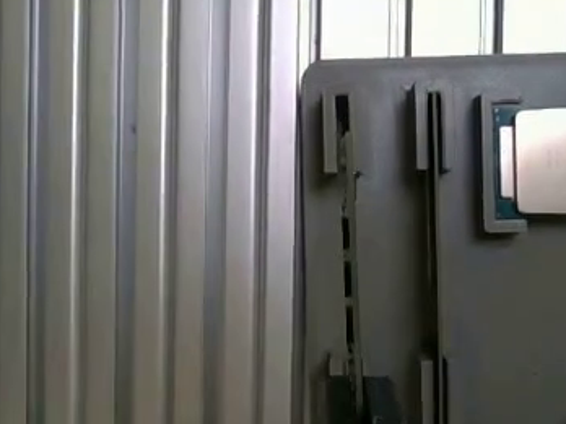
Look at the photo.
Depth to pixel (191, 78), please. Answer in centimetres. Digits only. 28.5
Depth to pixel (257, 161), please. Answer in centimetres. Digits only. 28.3
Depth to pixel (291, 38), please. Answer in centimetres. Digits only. 28.3
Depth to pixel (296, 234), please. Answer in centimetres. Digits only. 28.2
